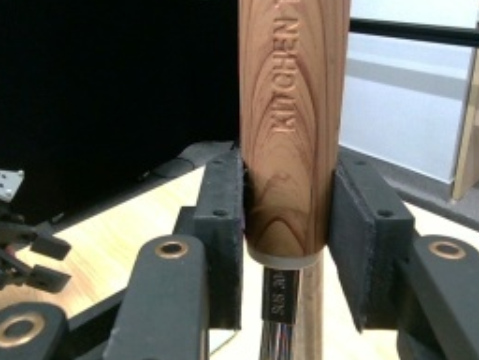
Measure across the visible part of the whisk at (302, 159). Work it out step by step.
Physical size ≈ 2.2 cm
Endpoints: (244, 159), (335, 159)
Size in the image = 335 - 244 = 91 px
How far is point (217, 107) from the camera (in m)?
1.871
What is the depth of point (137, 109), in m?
1.644
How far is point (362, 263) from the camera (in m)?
0.079
